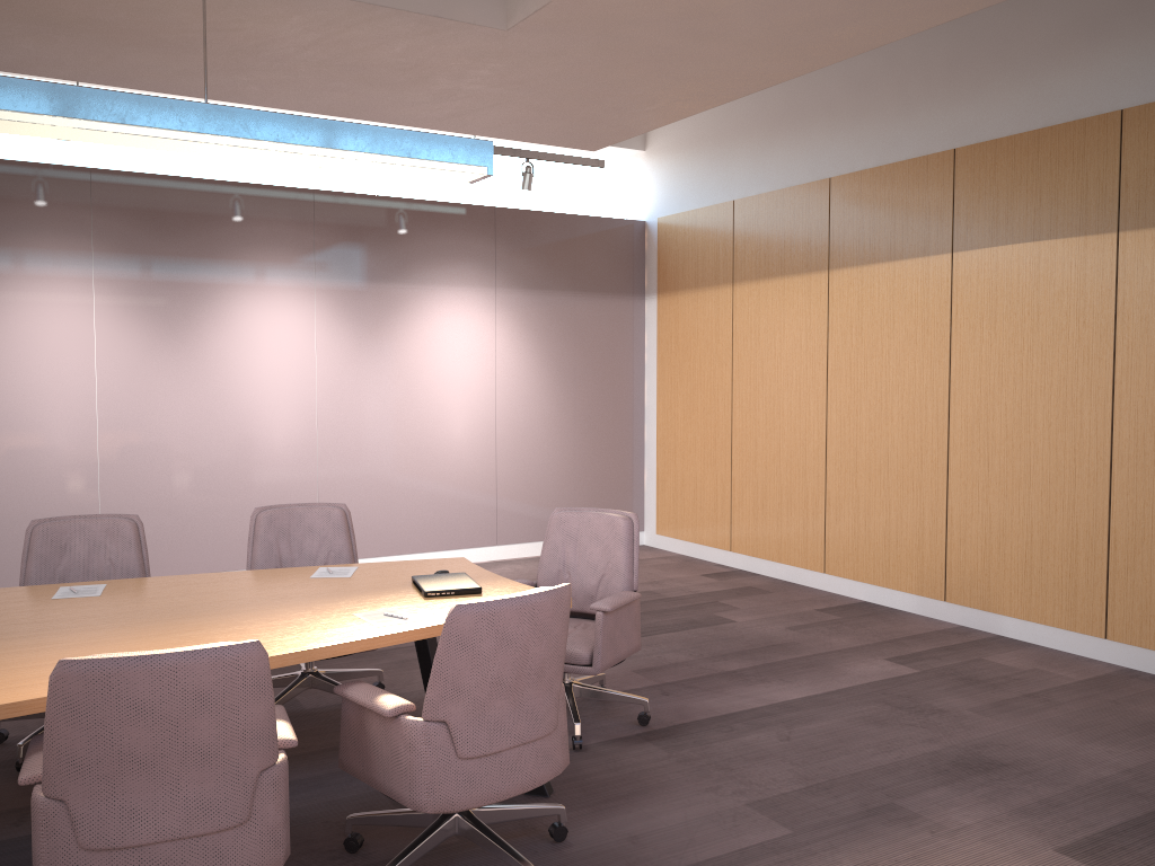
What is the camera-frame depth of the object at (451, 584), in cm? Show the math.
Edge pixels: (415, 586), (476, 582)
Real size parallel to the image plane ~ 24.6 cm
Apparent size = sqrt((476 - 415)**2 + (586 - 582)**2) = 61 px
Focal length ~ 1000 px
Distance from the camera = focal length * real size / apparent size = 1000 * 24.6 / 61 = 403.3 cm
